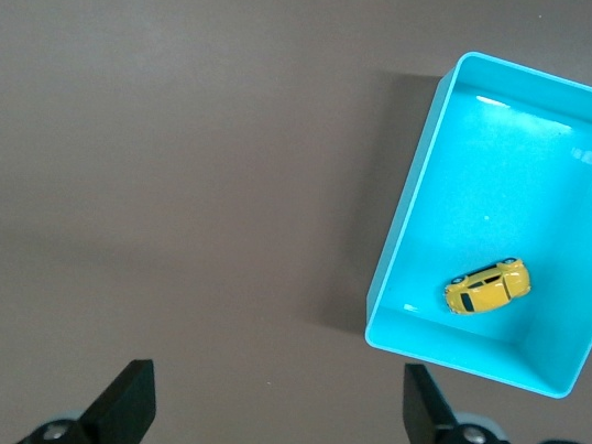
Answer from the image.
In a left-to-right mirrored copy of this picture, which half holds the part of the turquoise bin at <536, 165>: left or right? left
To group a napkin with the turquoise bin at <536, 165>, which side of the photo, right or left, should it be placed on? right
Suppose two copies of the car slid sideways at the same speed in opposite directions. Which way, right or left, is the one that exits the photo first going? right
